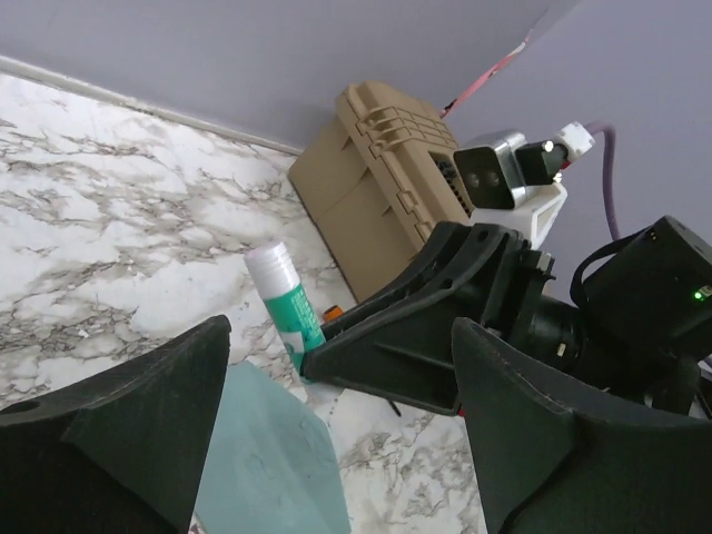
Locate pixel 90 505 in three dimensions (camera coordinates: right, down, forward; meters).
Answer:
(-0.045, 0.039, 0.072)

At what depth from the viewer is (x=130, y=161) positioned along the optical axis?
52.3cm

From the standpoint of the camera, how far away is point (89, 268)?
1.383ft

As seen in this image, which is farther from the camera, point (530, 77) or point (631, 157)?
point (530, 77)

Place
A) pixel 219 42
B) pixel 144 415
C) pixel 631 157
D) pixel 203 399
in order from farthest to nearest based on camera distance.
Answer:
1. pixel 631 157
2. pixel 219 42
3. pixel 203 399
4. pixel 144 415

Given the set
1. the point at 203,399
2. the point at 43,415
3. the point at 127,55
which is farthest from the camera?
the point at 127,55

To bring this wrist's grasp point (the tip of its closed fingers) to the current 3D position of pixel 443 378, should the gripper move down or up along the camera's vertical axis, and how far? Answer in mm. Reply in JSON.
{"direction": "down", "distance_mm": 37}

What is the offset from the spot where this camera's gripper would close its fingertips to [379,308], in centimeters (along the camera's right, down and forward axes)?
(1.8, 0.1, 8.7)

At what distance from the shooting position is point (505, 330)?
22.3cm

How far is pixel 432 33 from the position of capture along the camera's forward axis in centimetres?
71.3

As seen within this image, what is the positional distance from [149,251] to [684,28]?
0.83 meters

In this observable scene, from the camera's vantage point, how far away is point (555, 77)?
77.6 cm

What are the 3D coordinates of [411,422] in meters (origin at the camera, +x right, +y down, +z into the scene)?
(0.076, 0.222, 0.647)

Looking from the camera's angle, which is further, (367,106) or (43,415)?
(367,106)

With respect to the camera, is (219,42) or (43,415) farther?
(219,42)

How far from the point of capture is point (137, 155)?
535 mm

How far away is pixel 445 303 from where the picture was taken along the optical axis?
222 mm

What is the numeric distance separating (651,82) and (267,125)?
0.63 meters

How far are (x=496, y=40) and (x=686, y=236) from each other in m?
0.70

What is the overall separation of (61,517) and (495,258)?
19.8 cm

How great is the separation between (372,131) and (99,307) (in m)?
0.40

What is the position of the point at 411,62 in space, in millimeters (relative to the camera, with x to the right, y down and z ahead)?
(89, -363, 751)

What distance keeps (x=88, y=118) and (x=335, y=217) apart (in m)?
0.35

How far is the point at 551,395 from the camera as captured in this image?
3.19 inches

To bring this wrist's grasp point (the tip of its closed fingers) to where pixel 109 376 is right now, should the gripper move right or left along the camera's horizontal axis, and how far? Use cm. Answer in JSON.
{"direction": "left", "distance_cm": 4.7}

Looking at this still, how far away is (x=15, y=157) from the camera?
42.5 centimetres

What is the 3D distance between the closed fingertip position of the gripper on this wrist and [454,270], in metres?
0.09
